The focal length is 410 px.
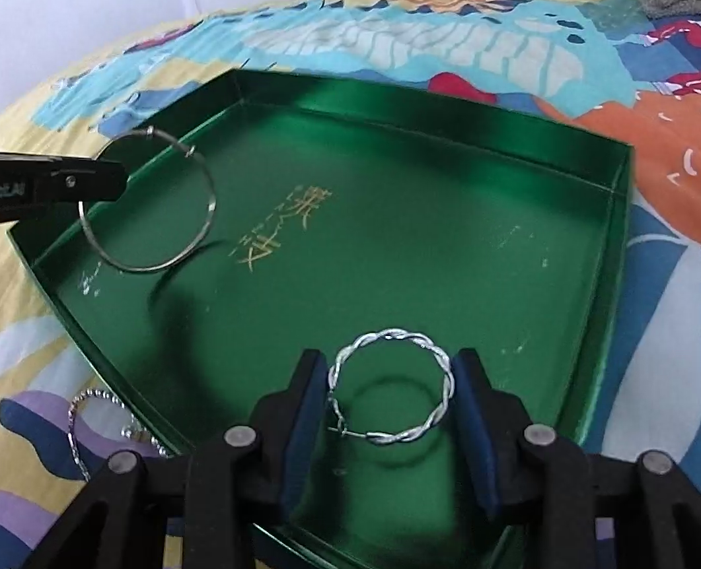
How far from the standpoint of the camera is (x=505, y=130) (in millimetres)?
203

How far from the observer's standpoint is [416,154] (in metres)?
0.227

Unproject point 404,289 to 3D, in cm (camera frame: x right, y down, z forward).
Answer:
(2.2, 0.2, 16.6)

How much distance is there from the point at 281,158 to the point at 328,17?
0.412 meters

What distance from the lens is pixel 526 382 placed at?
0.427 ft

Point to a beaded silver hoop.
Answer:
[96,402]

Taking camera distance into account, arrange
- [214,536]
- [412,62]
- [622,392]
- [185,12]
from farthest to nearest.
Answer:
1. [185,12]
2. [412,62]
3. [622,392]
4. [214,536]

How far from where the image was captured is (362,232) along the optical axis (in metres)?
0.191

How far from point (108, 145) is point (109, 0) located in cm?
213.2

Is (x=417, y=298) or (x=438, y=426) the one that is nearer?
(x=438, y=426)

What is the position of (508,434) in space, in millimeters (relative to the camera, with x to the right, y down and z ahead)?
(34, 34, 81)

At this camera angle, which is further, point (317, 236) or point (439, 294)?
point (317, 236)

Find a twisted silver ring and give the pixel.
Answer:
(436, 356)

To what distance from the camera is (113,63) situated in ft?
1.956

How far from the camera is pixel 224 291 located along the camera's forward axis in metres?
0.178

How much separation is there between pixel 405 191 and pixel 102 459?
7.61 inches

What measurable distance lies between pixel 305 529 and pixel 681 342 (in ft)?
0.474

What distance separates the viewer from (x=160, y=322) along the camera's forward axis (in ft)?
0.561

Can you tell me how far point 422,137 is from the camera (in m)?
0.237
